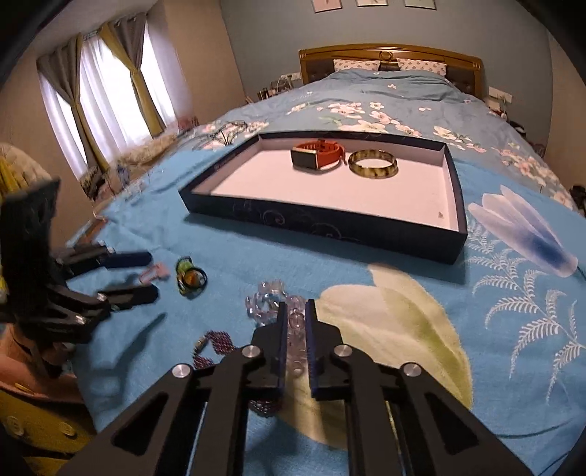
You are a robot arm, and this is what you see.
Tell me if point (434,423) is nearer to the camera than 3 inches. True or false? True.
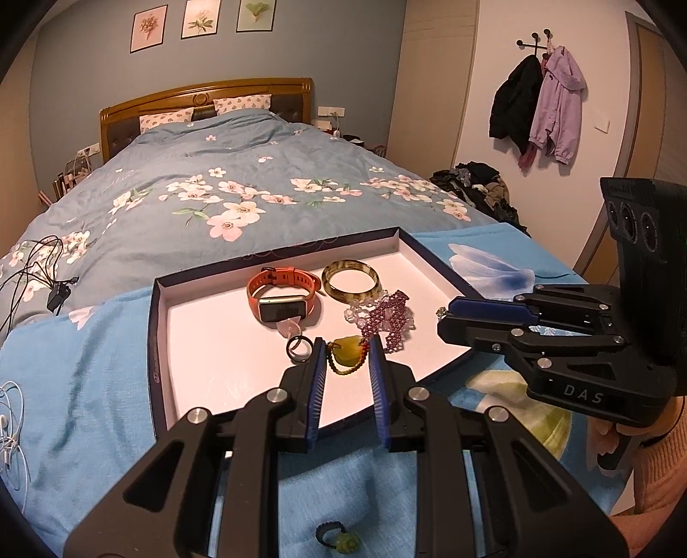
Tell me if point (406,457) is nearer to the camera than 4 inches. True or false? False.
